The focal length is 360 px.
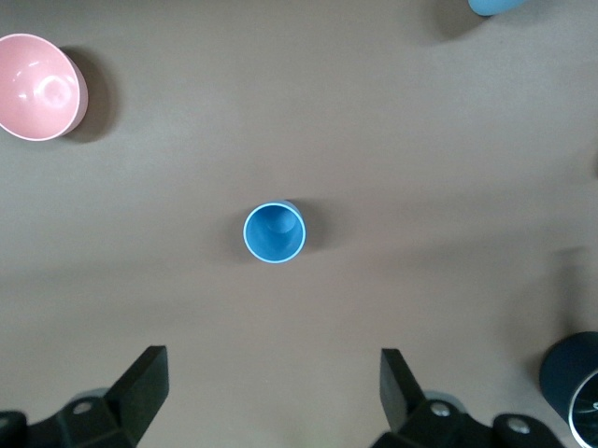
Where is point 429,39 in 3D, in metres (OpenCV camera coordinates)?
(0.179, -0.260, 0.502)

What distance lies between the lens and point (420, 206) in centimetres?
55.2

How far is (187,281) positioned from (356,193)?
0.306 meters

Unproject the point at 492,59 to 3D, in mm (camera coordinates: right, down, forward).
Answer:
(270, -235, 505)

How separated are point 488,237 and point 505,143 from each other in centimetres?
14.4

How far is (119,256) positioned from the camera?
583 mm

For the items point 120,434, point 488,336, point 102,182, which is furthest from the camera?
point 488,336

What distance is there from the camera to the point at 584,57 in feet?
1.642

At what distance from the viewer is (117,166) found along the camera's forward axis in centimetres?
55.2

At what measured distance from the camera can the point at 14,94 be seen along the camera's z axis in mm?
503

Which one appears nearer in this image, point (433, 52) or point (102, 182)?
point (433, 52)

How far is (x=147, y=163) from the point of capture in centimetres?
55.0

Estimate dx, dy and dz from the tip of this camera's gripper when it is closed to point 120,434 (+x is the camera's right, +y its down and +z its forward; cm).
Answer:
(-3.6, -0.6, -7.2)

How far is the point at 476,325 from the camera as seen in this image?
591 millimetres

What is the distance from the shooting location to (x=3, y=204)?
0.570 metres

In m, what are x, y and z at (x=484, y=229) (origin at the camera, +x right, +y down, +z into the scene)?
(0.283, 0.006, 0.556)

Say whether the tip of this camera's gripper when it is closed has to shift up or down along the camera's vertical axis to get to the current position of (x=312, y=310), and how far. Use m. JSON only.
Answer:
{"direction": "down", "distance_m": 0.080}

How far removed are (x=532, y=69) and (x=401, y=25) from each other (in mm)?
196

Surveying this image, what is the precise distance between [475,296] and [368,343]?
18.9 centimetres

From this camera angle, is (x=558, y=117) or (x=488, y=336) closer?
(x=558, y=117)

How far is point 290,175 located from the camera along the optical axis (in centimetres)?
54.9

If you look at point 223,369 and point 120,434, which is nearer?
point 120,434

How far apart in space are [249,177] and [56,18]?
0.352 meters

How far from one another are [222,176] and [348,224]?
20.6 centimetres

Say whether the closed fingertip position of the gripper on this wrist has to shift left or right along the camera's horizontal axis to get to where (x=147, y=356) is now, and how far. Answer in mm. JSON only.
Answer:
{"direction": "left", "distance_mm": 48}

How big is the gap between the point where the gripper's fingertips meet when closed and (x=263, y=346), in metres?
0.473

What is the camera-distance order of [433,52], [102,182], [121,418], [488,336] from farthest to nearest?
[488,336] → [102,182] → [433,52] → [121,418]
